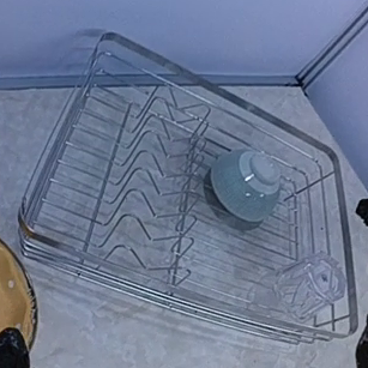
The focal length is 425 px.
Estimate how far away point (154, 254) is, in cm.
50.5
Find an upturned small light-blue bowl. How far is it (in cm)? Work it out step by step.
Pixel: (246, 185)
Endpoints: (244, 150), (244, 221)
Size in pixels = 221 - 150 = 71 px
Physical size ≈ 9.8 cm
Distance from the camera = focal length × physical size / size in pixels = 425 × 9.8 / 71 = 58.7 cm
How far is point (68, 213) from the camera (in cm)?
48.0
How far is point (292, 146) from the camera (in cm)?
78.5
